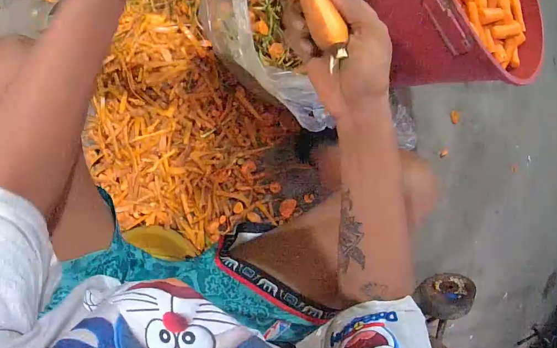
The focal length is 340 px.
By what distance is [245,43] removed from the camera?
21.18 inches

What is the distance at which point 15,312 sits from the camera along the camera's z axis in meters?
0.16

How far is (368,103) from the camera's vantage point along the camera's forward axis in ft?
0.90

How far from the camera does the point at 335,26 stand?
0.25m

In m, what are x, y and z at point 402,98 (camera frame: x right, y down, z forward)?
(0.430, -0.245, 1.076)

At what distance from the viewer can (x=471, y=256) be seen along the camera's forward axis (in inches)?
52.87

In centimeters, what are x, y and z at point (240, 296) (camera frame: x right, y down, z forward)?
(-4.6, 16.8, 44.4)

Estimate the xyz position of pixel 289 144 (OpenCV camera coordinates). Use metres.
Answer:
(0.030, -0.078, 0.917)

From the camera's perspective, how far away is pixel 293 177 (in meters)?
0.94

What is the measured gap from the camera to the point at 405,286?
1.131 feet

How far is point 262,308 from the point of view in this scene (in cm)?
43.0

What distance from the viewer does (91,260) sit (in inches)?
14.10
